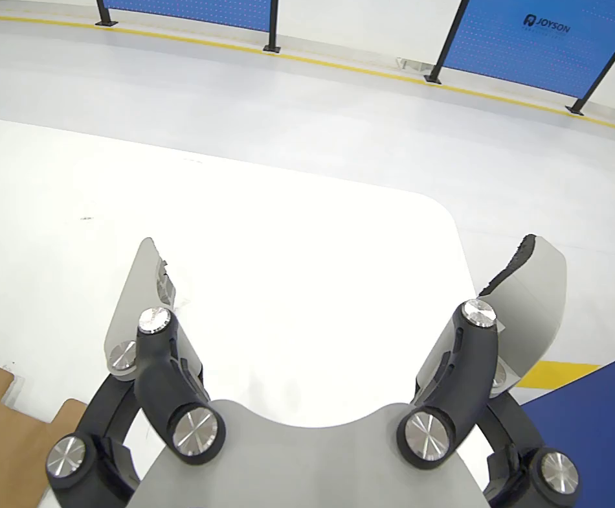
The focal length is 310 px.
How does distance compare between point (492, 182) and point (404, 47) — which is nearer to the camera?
point (492, 182)

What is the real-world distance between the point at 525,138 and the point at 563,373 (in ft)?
5.878

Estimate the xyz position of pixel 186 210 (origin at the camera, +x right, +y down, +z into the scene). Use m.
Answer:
(-0.144, -0.048, 0.363)

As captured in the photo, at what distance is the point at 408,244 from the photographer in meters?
0.370

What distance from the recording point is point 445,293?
1.094 feet

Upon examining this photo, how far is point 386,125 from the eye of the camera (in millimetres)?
1965

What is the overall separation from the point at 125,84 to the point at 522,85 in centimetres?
315.0

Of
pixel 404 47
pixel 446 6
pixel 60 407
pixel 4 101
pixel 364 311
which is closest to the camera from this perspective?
pixel 60 407

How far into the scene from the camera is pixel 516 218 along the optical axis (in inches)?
61.90

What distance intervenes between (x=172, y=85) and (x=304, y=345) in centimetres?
210.7

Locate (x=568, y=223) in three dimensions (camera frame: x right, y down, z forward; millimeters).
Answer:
(1420, -150, 1609)

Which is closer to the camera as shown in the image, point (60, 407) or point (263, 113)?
point (60, 407)

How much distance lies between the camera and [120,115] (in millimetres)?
1593

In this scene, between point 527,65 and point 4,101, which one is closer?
point 4,101

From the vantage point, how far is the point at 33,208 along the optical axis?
1.109ft

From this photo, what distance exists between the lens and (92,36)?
2.149 m

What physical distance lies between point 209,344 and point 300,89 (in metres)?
2.182

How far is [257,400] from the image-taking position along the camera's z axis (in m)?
0.255

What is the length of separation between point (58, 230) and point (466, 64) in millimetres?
3036

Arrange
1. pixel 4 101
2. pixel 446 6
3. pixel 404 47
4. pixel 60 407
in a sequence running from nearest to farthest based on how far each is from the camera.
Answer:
pixel 60 407 → pixel 4 101 → pixel 446 6 → pixel 404 47

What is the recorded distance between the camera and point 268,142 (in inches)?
64.48

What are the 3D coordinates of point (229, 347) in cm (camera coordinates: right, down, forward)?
(-6.9, 7.9, 27.6)

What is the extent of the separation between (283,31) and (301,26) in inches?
6.07
